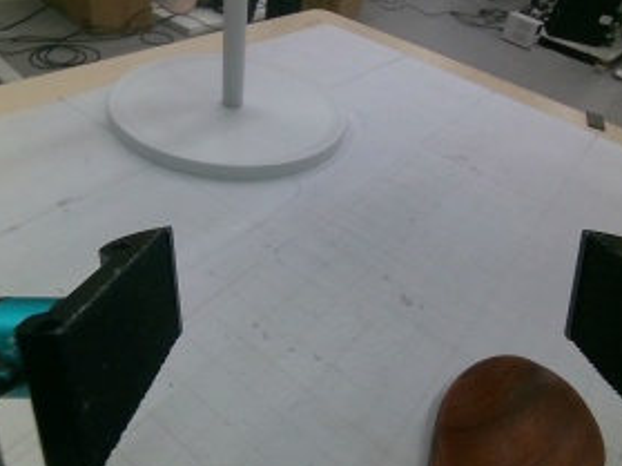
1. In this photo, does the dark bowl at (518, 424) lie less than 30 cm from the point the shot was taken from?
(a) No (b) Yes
b
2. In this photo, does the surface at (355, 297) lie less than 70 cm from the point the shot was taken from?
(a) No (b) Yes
b
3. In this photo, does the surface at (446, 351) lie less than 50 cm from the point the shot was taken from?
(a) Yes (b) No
a
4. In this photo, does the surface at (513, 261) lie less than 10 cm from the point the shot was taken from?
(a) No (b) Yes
a
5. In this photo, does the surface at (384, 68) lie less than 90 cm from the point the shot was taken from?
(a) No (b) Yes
b
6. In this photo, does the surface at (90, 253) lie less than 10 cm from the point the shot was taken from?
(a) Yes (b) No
b
